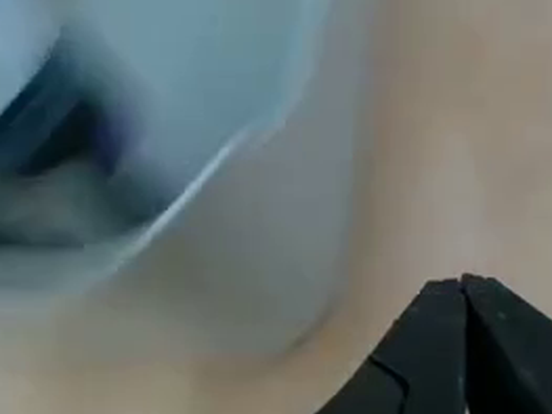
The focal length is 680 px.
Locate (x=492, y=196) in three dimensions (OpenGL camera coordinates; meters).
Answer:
(0.057, 0.003, -0.172)

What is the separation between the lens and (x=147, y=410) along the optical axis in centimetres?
18.4

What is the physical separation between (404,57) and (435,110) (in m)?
0.023

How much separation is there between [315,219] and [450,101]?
53 millimetres

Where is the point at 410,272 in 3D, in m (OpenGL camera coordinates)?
(0.035, -0.017, -0.172)

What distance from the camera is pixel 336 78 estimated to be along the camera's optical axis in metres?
0.197

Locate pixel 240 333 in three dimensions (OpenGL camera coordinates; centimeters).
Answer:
(-0.8, -3.1, -17.5)

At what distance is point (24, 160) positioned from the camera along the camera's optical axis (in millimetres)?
121

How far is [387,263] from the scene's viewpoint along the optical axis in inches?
6.92

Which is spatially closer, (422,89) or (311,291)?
(311,291)

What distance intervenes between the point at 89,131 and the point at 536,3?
0.138 meters

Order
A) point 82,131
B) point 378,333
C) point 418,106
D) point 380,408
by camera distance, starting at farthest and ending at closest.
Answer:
point 418,106 > point 378,333 > point 82,131 > point 380,408

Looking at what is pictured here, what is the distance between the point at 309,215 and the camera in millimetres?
178

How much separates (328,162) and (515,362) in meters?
0.120

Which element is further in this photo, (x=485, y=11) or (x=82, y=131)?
(x=485, y=11)

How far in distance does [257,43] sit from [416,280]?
0.100 metres

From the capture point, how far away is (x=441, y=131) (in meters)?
0.187

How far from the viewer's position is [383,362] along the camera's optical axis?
0.074 m

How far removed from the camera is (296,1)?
0.226 m

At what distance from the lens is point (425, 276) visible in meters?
0.170

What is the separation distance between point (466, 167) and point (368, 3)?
0.070m

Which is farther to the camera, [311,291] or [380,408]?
[311,291]

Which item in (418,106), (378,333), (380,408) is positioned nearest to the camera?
(380,408)
